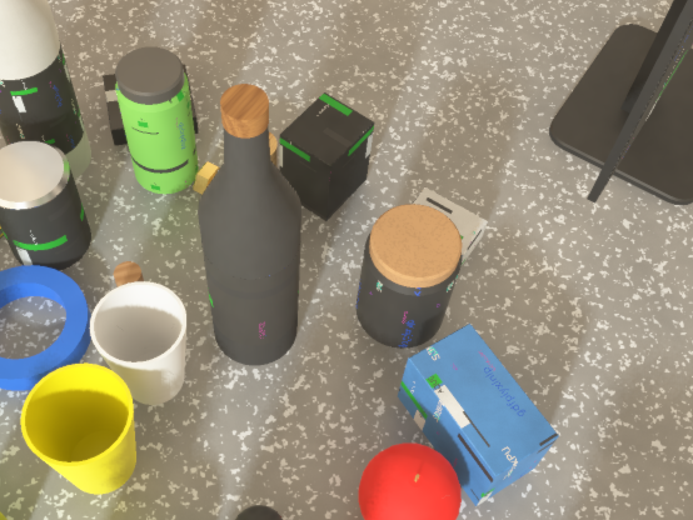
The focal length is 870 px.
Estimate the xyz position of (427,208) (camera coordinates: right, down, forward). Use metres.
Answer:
(0.067, -0.043, 0.730)

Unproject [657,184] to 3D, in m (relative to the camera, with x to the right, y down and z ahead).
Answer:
(0.320, -0.078, 0.904)

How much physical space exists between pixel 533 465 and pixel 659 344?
188 millimetres

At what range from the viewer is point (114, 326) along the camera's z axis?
2.342 ft

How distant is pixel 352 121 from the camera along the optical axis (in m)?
0.818

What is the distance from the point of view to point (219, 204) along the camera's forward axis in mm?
605

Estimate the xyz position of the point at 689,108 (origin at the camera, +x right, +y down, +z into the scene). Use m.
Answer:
(0.376, -0.166, 0.964)

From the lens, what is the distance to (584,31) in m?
1.033

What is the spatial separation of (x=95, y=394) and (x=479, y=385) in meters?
0.304

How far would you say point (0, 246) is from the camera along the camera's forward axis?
82.4 centimetres

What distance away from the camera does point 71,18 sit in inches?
39.04

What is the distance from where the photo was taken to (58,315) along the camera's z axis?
78.9cm

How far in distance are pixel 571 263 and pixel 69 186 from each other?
1.560 ft

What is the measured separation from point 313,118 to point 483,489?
0.367 m

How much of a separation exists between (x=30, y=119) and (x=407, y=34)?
0.443m

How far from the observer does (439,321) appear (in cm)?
77.8

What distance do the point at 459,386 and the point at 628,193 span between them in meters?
0.341

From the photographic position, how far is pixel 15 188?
2.388ft
